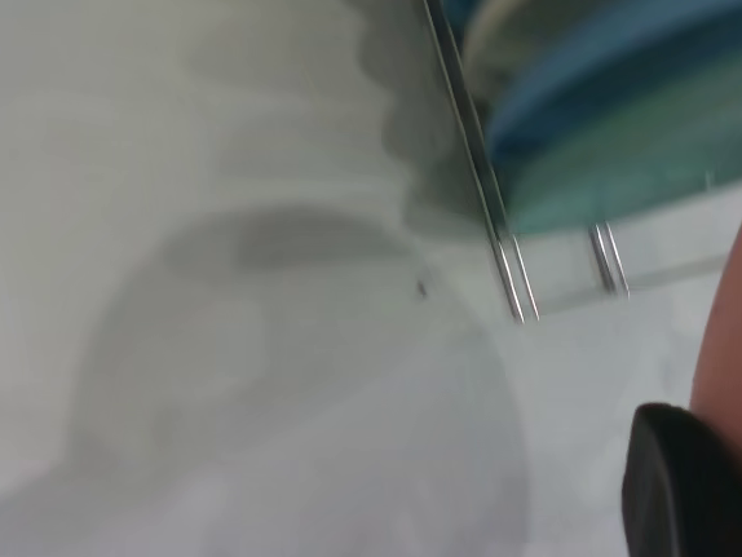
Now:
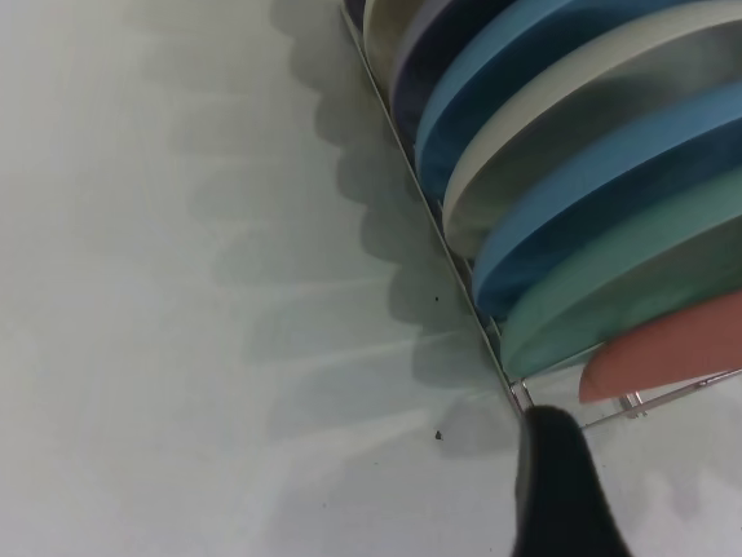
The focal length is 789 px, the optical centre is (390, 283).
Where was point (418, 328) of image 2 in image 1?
[411, 171]
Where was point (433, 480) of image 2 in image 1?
[412, 338]
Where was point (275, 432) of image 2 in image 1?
[250, 263]
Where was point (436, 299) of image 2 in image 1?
[432, 141]
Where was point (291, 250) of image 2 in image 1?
[280, 52]
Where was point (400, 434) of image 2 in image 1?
[382, 285]
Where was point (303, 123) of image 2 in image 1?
out of view
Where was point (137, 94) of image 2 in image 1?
out of view
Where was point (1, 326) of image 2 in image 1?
out of view
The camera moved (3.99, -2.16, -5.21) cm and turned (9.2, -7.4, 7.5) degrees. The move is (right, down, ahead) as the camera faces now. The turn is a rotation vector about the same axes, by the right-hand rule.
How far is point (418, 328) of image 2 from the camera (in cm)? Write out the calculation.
Match in image 1: (411, 171)
Lens distortion: small
Corrected for the turn = (411, 171) rotated by (-9.2, 7.4, -7.5) degrees = (506, 289)
Disparity in x = 506 - 418 = 88 px
Pixels from centre = 506 - 390 = 116 px
Depth = (focal length * move right - pixels from centre * move ahead) / disparity = (789 * 3.99 - 116 * (-5.21)) / 88 = (3148.11 - (-604.36)) / 88 = 3752.47 / 88 = 42.6 cm
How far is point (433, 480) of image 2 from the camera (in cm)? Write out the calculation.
Match in image 1: (412, 338)
Lens distortion: small
Corrected for the turn = (412, 338) rotated by (-9.2, 7.4, -7.5) degrees = (532, 459)
Disparity in x = 532 - 433 = 99 px
Pixels from centre = 532 - 390 = 142 px
Depth = (focal length * move right - pixels from centre * move ahead) / disparity = (789 * 3.99 - 142 * (-5.21)) / 99 = (3148.11 - (-739.82)) / 99 = 3887.93 / 99 = 39.3 cm
